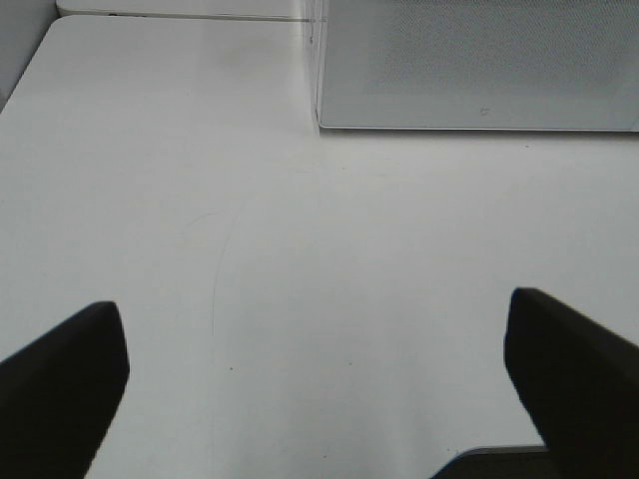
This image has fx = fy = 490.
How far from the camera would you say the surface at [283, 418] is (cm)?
That's 35.0 cm.

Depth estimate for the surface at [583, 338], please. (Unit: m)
Estimated at 0.093 m.

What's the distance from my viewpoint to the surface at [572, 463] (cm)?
The camera is 9.7 cm from the surface at [572, 463].

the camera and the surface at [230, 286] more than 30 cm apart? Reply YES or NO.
YES

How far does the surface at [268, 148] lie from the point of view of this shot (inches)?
About 21.0 in from the camera.

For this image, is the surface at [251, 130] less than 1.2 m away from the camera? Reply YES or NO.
YES

